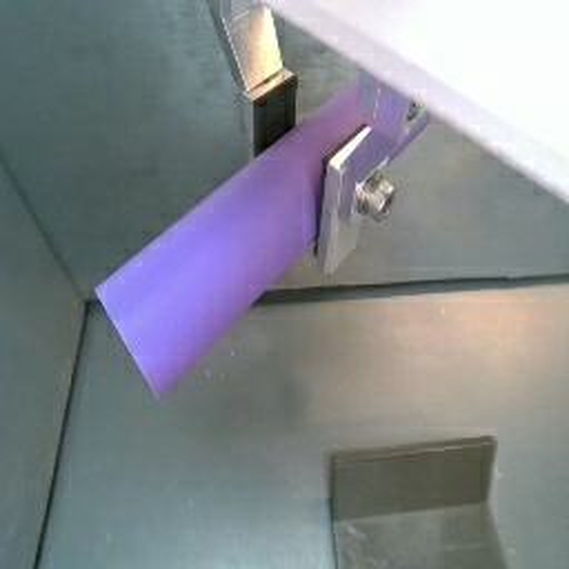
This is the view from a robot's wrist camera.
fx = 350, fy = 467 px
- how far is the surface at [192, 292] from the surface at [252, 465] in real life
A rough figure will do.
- 7 inches
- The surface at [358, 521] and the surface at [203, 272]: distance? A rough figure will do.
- 8 inches
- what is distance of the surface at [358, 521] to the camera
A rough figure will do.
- 10 inches
